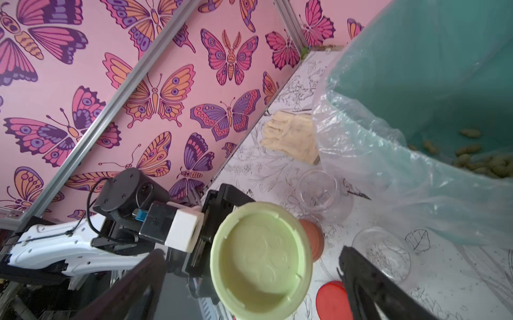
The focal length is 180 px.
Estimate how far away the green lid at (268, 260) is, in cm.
13.4
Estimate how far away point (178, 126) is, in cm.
64.6
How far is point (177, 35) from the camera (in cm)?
54.0
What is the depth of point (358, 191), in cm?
38.3
